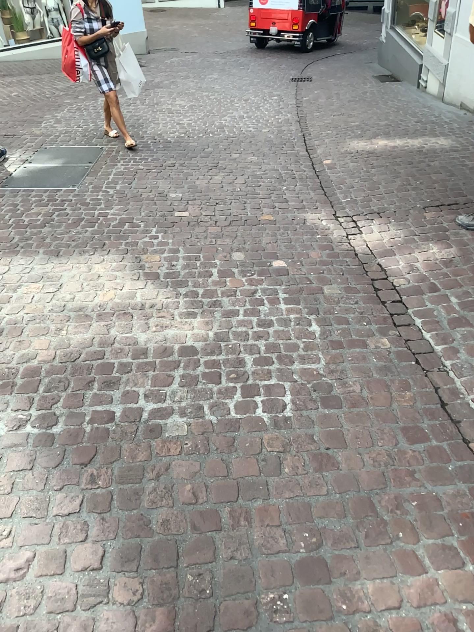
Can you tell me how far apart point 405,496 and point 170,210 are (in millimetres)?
2763

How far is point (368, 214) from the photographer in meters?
3.76

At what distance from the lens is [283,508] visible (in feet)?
5.54

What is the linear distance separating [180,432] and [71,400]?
19.2 inches

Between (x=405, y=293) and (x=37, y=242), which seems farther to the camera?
(x=37, y=242)

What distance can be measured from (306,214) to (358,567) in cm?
270

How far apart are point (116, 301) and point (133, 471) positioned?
1.17 metres

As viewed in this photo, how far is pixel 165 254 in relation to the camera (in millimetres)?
3270

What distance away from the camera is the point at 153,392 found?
7.13 ft

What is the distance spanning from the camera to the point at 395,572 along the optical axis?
59.2 inches

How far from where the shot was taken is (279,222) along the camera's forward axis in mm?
3691

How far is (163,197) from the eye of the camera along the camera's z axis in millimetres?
4121

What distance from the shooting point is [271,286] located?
9.55 ft

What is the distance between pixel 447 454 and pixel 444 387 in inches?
15.0

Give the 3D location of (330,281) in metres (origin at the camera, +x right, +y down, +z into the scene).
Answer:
(0.53, -0.16, 2.96)

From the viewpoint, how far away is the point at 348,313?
2672mm

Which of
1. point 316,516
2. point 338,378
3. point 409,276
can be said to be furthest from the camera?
point 409,276

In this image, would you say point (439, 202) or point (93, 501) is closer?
point (93, 501)

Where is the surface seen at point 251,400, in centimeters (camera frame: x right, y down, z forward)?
(6, 37, 213)

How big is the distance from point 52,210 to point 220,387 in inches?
94.7

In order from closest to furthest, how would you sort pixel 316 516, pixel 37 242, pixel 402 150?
pixel 316 516
pixel 37 242
pixel 402 150

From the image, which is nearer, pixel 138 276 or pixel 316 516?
pixel 316 516

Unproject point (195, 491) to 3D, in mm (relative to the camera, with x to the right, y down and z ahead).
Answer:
(-136, 608, 1755)
